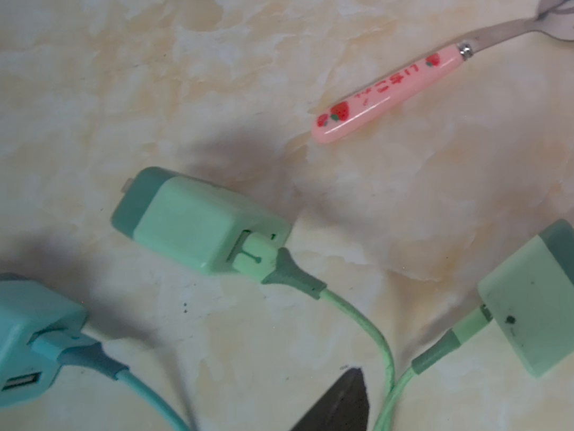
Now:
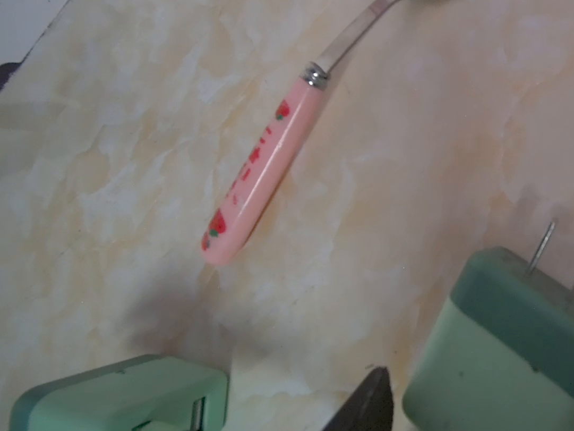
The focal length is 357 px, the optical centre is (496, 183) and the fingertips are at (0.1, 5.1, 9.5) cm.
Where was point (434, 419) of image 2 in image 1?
[502, 303]
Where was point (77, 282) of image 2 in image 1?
[144, 97]
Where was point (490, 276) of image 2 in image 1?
[571, 236]
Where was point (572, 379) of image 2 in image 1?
out of view
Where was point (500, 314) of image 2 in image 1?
[568, 256]
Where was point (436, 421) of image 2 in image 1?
[503, 304]
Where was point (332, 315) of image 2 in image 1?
[403, 215]
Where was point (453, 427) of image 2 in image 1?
[514, 311]
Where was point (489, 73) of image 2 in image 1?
out of view
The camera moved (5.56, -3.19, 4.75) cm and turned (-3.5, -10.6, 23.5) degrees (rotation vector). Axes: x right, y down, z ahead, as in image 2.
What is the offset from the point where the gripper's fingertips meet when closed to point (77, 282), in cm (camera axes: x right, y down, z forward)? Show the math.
Match in image 1: (144, 97)
Lens distortion: small
With the camera's turn undone = (144, 97) rotated by (3.5, 10.6, -23.5) degrees = (245, 204)
Parallax in x = 245 - 77 = 168 px
Pixels from centre = 245 - 496 = -251 px
Depth = (focal length * move right - pixels from centre * move ahead) / parallax = (357 * 5.56 - (-251) * 4.75) / 168 = (1984.92 - (-1192.25)) / 168 = 3177.17 / 168 = 18.9 cm
Right of the camera ~ -22.2 cm
Down from the camera ~ 5.0 cm
From the fingertips = (right, down, depth) - fingertips = (-22.2, 5.0, 18.9) - (0.1, 5.1, 9.5) = (-22.3, -0.1, 9.4) cm
Between the fingers? no
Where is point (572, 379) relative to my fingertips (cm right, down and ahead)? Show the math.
Match in image 1: out of view, so can't triangulate
Depth ~ 8.0 cm
Right of the camera ~ 1.7 cm
Down from the camera ~ 4.1 cm
From the fingertips = (right, down, depth) - fingertips = (1.7, 4.1, 8.0) - (0.1, 5.1, 9.5) = (1.6, -1.0, -1.5) cm
Between the fingers? maybe
